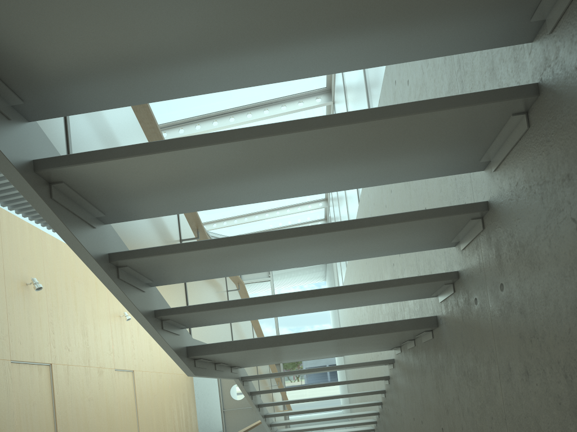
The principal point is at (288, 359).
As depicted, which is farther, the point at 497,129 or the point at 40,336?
the point at 40,336

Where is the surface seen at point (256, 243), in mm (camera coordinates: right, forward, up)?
(-130, 1918, 462)

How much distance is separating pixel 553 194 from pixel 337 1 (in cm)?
78

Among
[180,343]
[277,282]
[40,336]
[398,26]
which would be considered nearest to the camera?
[398,26]

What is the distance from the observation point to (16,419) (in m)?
6.23

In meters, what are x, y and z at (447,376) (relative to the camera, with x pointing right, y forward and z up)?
(0.91, 2.75, -0.10)

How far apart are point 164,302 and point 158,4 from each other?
162cm

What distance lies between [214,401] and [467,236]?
1323cm

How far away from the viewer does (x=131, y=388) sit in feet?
33.1

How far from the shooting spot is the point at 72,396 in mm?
7645

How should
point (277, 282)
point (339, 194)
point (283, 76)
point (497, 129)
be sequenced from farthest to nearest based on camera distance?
point (277, 282) → point (339, 194) → point (497, 129) → point (283, 76)

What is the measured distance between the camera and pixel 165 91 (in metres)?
1.41

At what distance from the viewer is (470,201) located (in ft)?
6.65

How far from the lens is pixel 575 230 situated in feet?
4.17

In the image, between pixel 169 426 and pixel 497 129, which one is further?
pixel 169 426

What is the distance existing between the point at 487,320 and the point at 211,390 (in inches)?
524

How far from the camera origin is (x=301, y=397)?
576 inches

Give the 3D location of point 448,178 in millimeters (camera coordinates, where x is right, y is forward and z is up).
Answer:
(766, 2294, 869)

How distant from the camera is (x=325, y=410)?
6.11 metres

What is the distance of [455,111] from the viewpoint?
4.59 ft

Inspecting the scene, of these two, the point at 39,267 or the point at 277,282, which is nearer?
the point at 39,267

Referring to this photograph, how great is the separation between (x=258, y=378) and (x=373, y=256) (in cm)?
264

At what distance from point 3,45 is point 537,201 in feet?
4.94
